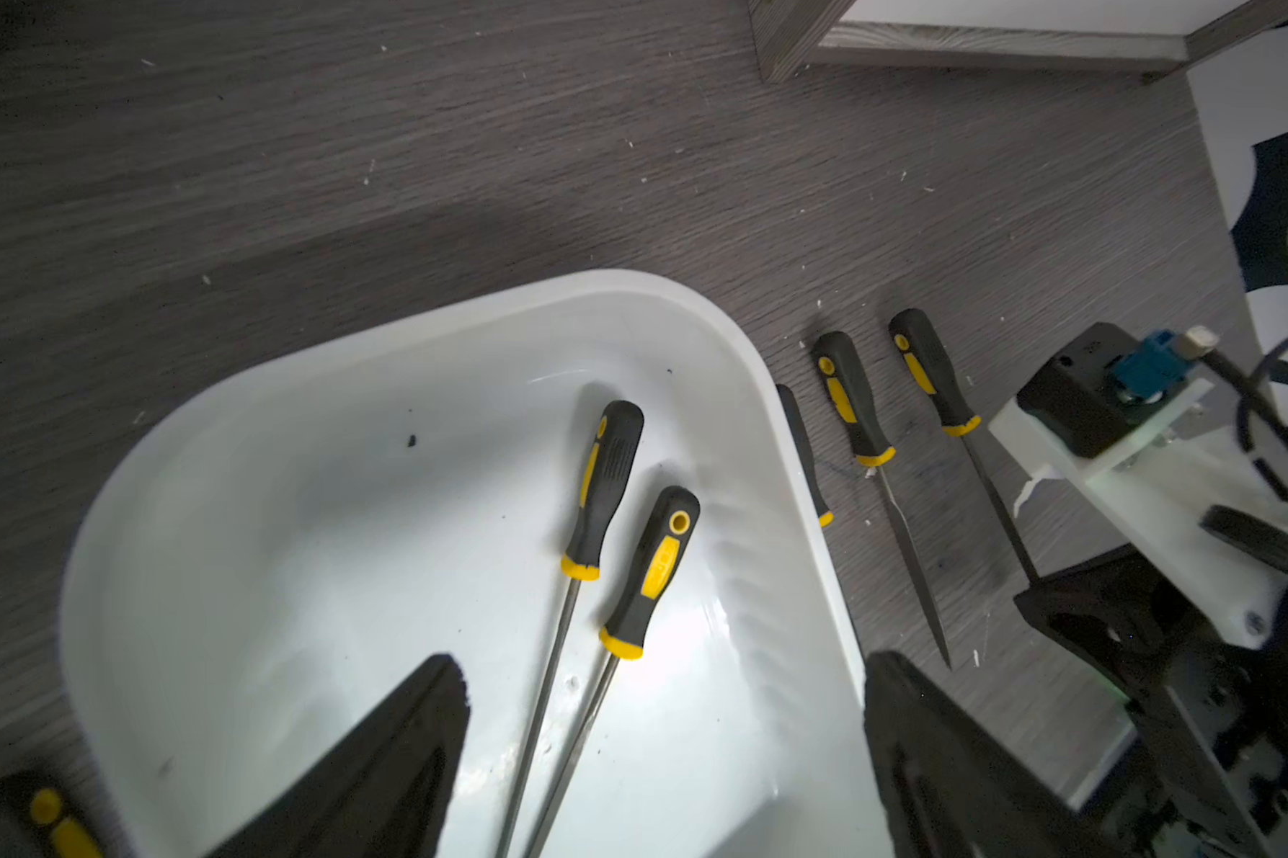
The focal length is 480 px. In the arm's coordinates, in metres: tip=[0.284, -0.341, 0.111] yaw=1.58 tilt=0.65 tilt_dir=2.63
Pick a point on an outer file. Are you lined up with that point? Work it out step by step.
Outer file: pixel (651, 573)
Spot straight below the gripper: (574, 583)
Gap right in the image ≈ 0.027 m
Gap up in the image ≈ 0.002 m
Image right, in the arm's axes = (cos(yaw), sin(yaw)) = (cos(1.58), sin(1.58)) = (-0.009, 1.000)
Image up, in the arm's axes = (-sin(yaw), cos(yaw)) = (-1.000, -0.009)
Move = gap right × image right + gap up × image up = 0.027 × (-0.009, 1.000) + 0.002 × (-1.000, -0.009) = (-0.002, 0.027) m
New position = tip + move = (0.284, -0.341) + (-0.002, 0.027) = (0.282, -0.314) m
Distance to move = √((-0.002)² + 0.027²) = 0.027 m
Lined up (within 0.02 m)? 0.027 ≥ 0.02, so no
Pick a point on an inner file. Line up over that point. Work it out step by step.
Inner file: pixel (600, 490)
Spot straight below the gripper: (574, 583)
Gap right in the image ≈ 0.006 m
Gap up in the image ≈ 0.030 m
Image right, in the arm's axes = (cos(yaw), sin(yaw)) = (cos(1.58), sin(1.58)) = (-0.009, 1.000)
Image up, in the arm's axes = (-sin(yaw), cos(yaw)) = (-1.000, -0.009)
Move = gap right × image right + gap up × image up = 0.006 × (-0.009, 1.000) + 0.030 × (-1.000, -0.009) = (-0.030, 0.006) m
New position = tip + move = (0.284, -0.341) + (-0.030, 0.006) = (0.254, -0.335) m
Distance to move = √((-0.030)² + 0.006²) = 0.031 m
Lined up to begin with (within 0.02 m)? 0.031 ≥ 0.02, so no
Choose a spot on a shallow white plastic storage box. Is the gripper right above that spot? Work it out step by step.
Shallow white plastic storage box: pixel (609, 282)
Spot straight below the gripper: (574, 583)
Gap right in the image ≈ -0.003 m
Gap up in the image ≈ 0.082 m
Image right, in the arm's axes = (cos(yaw), sin(yaw)) = (cos(1.58), sin(1.58)) = (-0.009, 1.000)
Image up, in the arm's axes = (-sin(yaw), cos(yaw)) = (-1.000, -0.009)
Move = gap right × image right + gap up × image up = -0.003 × (-0.009, 1.000) + 0.082 × (-1.000, -0.009) = (-0.082, -0.004) m
New position = tip + move = (0.284, -0.341) + (-0.082, -0.004) = (0.202, -0.345) m
Distance to move = √((-0.082)² + (-0.004)²) = 0.082 m
Lined up (within 0.02 m)? 0.082 ≥ 0.02, so no
